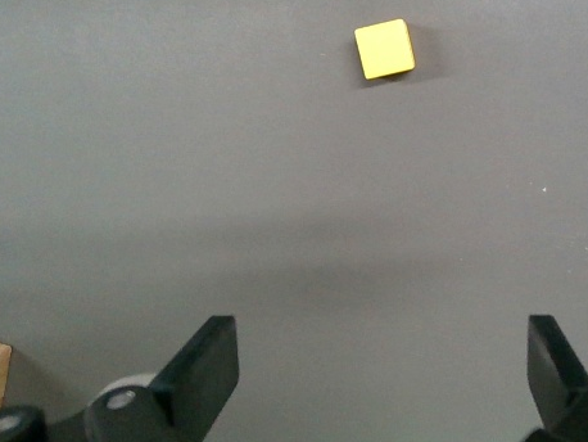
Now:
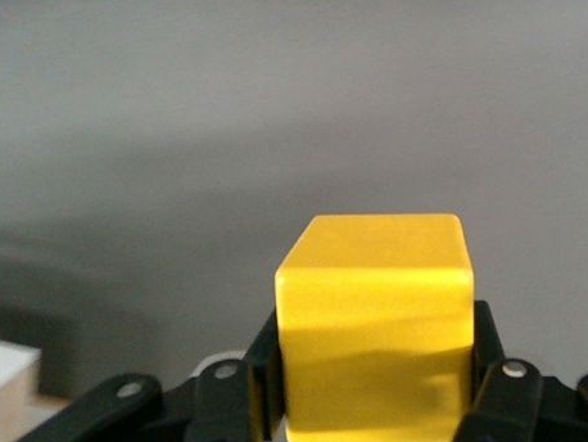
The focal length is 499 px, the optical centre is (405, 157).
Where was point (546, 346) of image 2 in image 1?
[431, 304]
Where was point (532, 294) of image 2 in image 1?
[420, 250]
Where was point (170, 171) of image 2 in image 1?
[106, 106]
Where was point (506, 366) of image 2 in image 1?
on the gripper
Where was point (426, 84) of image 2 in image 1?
[336, 46]
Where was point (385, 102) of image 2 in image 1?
[300, 59]
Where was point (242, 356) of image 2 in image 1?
on the gripper
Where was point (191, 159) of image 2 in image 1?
[127, 97]
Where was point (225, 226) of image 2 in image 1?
[149, 162]
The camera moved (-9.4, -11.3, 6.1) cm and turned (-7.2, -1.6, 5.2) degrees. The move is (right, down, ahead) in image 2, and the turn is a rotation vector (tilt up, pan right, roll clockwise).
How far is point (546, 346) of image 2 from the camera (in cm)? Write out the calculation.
Match in image 1: (431, 304)
Lens distortion: small
Corrected for the turn = (431, 304) rotated by (7.2, 1.6, -5.2) degrees = (454, 235)
Shift in y = 235 - 346 = -111 px
Pixels from centre = 235 - 157 = 78 px
Depth = (focal length * move down - pixels from centre * move ahead) / shift = (499 * (-11.3) - 78 * 6.1) / (-111) = (-5638.7 - 475.8) / (-111) = -6114.5 / (-111) = 55.1 cm
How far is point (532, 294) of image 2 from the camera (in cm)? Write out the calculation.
Match in image 1: (420, 250)
Lens distortion: small
Corrected for the turn = (420, 250) rotated by (7.2, 1.6, -5.2) degrees = (439, 184)
Shift in y = 184 - 294 = -110 px
Pixels from centre = 184 - 157 = 27 px
Depth = (focal length * move down - pixels from centre * move ahead) / shift = (499 * (-11.3) - 27 * 6.1) / (-110) = (-5638.7 - 164.7) / (-110) = -5803.4 / (-110) = 52.8 cm
